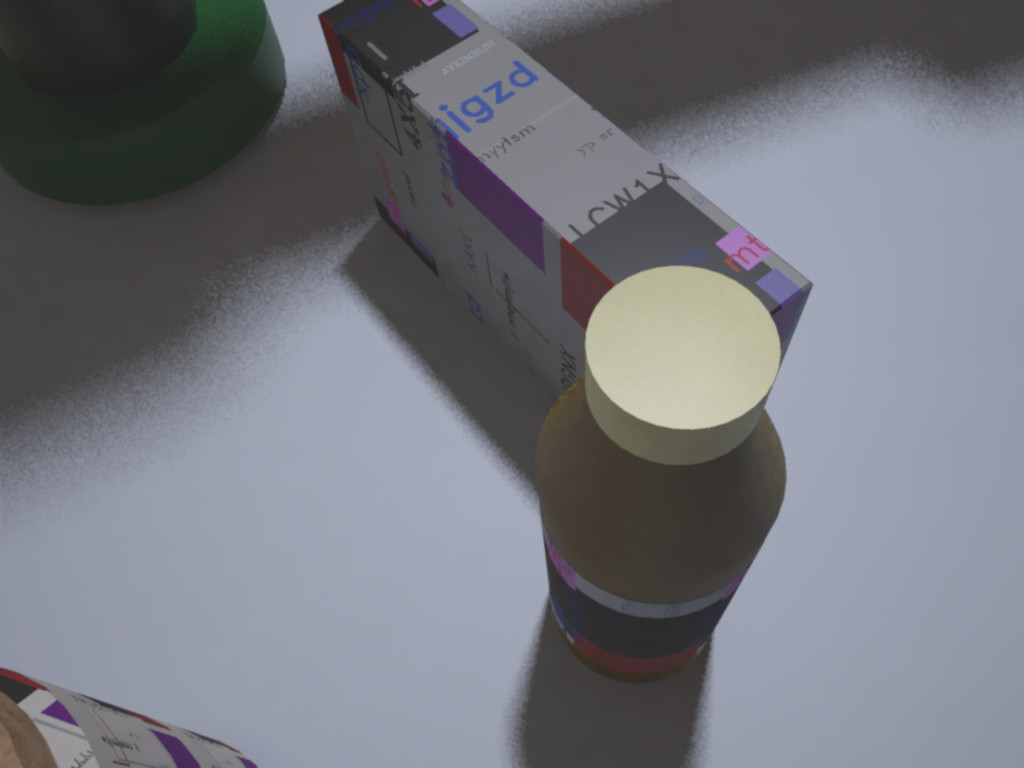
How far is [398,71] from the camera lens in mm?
245

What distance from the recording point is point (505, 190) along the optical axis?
0.222m

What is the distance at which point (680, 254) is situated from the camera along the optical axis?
20.6 cm

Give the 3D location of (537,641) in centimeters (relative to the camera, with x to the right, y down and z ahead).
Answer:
(0.8, 7.8, 25.6)

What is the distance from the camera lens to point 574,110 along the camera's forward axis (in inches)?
9.15

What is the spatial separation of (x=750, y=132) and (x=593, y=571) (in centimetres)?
24.5

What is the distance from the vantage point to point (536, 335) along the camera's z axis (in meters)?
0.270

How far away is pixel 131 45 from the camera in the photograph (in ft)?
1.073

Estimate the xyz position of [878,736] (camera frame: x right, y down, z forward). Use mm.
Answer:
(102, 98, 237)

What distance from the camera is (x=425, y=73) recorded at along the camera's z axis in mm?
244

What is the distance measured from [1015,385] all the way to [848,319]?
0.057 m

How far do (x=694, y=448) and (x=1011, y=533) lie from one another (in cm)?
18.5

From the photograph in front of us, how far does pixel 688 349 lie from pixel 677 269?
1.5 centimetres

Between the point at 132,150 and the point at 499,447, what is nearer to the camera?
the point at 499,447

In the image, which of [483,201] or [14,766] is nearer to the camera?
[14,766]

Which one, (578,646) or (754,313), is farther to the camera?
(578,646)

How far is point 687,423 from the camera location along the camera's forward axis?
12.6 cm
